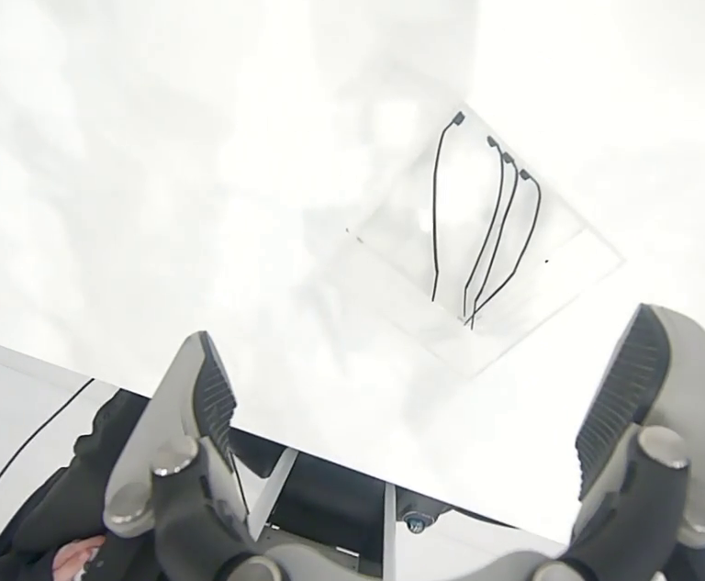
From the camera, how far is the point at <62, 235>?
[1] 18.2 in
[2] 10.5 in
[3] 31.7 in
[2]
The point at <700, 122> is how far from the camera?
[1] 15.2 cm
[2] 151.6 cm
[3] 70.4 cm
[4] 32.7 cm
[1]
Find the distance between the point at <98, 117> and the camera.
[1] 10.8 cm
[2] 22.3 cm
[2]
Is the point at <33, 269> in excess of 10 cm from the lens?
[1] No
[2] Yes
[2]
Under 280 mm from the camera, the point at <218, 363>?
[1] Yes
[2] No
[1]
